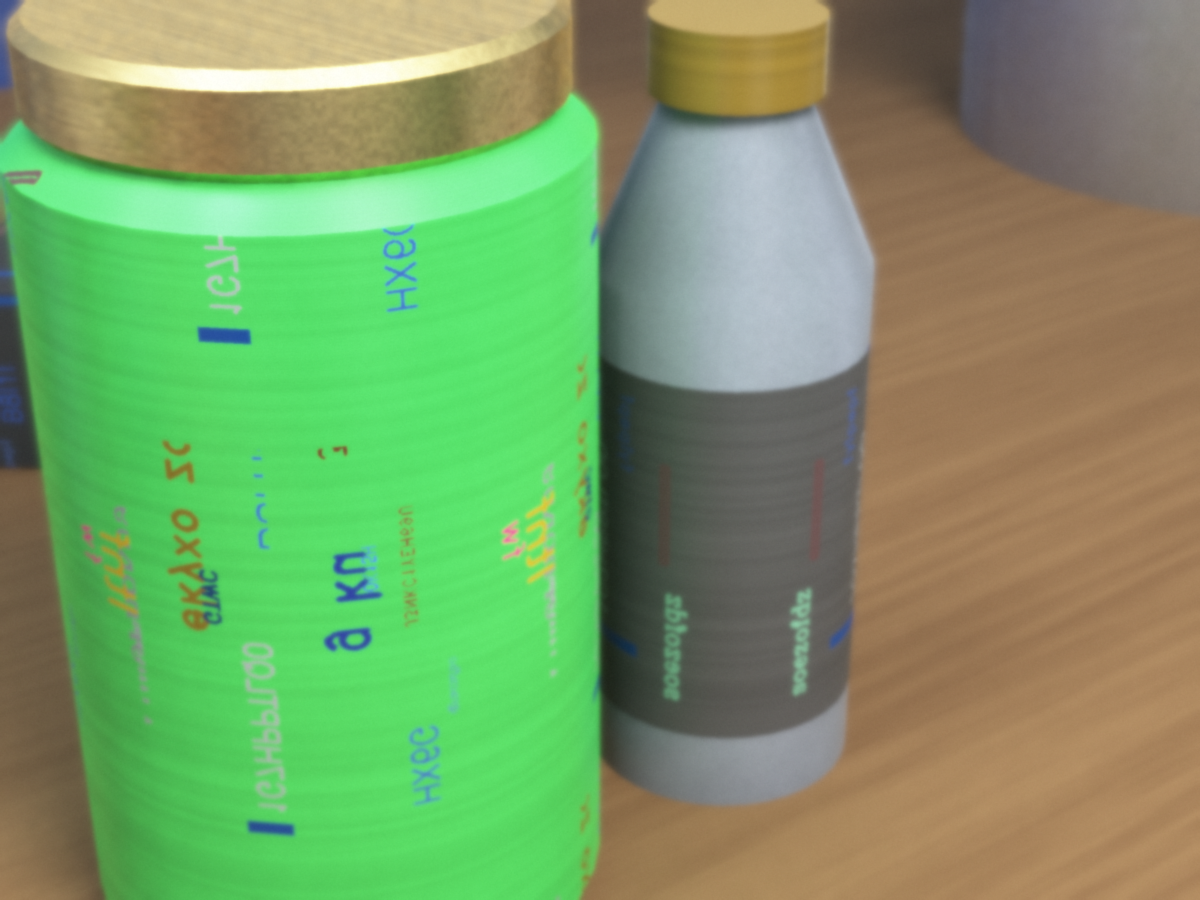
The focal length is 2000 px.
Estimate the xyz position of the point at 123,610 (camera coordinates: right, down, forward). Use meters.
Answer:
(-0.069, 0.023, 0.289)

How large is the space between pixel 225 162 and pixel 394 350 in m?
0.03

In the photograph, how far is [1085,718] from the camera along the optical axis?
1.288 feet

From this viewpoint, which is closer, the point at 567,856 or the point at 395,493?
the point at 395,493

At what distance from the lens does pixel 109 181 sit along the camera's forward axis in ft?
0.86

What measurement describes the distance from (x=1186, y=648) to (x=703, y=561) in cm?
12.8

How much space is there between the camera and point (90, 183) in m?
0.26

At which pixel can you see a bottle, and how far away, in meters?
(730, 414), 0.332 meters

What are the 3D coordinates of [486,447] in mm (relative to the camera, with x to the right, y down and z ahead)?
(-16, 0, 279)

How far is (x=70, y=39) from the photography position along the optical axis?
26.4 cm

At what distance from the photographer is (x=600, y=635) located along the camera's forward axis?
36.9 centimetres

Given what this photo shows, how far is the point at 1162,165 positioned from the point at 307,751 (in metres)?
0.44

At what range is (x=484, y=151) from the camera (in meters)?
0.27

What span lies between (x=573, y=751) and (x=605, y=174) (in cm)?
39.3

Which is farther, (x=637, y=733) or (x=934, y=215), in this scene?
(x=934, y=215)

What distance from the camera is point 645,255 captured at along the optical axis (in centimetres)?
32.9

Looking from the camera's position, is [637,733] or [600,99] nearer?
[637,733]

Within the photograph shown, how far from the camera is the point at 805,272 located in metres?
0.33
